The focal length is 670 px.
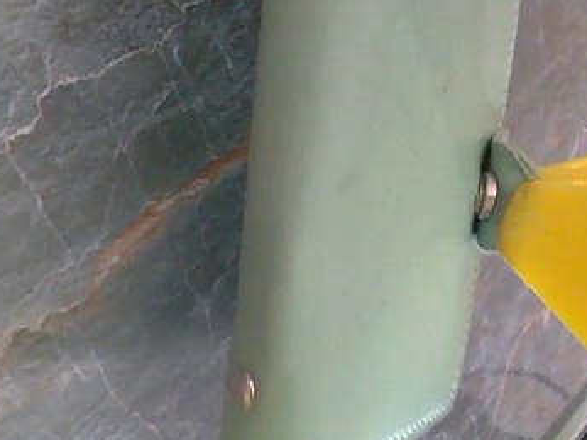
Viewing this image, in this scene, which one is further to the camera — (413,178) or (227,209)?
(227,209)

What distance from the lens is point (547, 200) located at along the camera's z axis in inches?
4.80

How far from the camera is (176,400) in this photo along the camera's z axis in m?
0.145

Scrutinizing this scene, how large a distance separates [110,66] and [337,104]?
0.047 metres

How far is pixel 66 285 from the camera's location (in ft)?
0.396

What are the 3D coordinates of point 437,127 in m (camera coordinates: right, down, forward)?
(0.025, -0.016, 0.116)

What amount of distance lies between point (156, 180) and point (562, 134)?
0.228m

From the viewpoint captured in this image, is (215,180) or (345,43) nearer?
(345,43)

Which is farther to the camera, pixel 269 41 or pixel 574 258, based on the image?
pixel 574 258

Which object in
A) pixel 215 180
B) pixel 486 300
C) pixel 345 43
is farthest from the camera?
pixel 486 300

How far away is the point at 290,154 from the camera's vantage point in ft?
0.318

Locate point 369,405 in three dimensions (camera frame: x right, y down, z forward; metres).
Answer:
(0.014, 0.033, 0.116)

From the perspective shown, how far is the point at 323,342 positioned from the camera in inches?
4.08

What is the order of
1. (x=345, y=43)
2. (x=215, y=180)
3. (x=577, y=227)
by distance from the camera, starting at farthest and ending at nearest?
(x=215, y=180)
(x=577, y=227)
(x=345, y=43)

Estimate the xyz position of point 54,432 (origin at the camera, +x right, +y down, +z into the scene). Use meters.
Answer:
(-0.044, 0.040, 0.123)

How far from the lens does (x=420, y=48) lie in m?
0.107

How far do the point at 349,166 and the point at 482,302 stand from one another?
7.21 inches

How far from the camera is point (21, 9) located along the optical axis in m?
0.108

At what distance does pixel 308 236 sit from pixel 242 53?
6.1cm

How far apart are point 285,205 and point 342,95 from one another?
0.018m

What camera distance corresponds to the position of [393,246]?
11.2 cm

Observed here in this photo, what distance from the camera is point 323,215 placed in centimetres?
9.9
